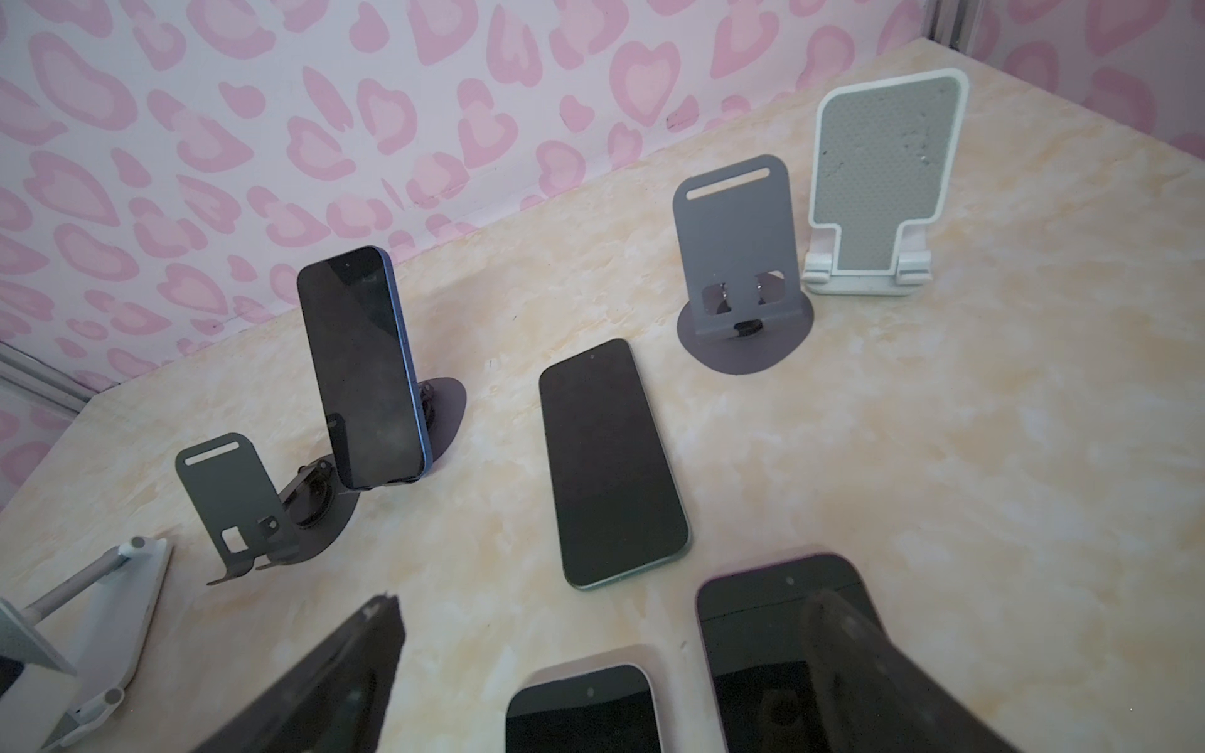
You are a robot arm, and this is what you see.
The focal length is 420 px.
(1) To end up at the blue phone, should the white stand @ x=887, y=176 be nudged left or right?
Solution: Left
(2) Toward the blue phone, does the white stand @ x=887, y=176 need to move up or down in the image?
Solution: Down
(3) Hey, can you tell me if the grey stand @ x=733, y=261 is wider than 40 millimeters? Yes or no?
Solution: Yes
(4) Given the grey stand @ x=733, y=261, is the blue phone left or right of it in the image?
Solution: Left
